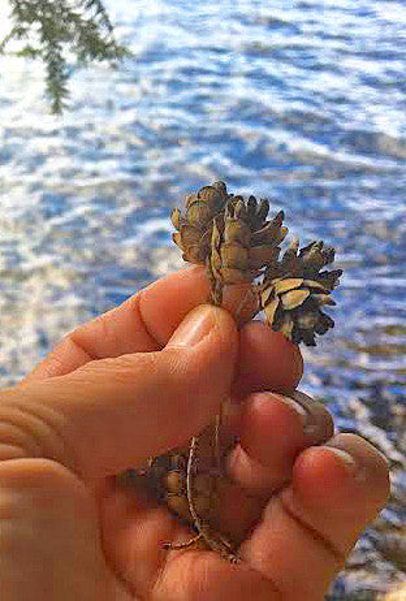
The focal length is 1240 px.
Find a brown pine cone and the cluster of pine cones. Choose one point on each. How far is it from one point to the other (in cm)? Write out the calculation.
Brown pine cone: at (301, 292), depth ≈ 27.8 cm
Cluster of pine cones: at (284, 307), depth ≈ 28.1 cm
Gap across the image ≈ 0.5 cm
Depth gap = 28.1 - 27.8 = 0.3 cm
Total distance = √(gap across the image² + depth gap²) = √(0.5² + 0.3²) = 0.6 cm
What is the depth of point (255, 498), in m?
0.340
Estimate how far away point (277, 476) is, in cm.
33.2
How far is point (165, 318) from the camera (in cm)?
36.4
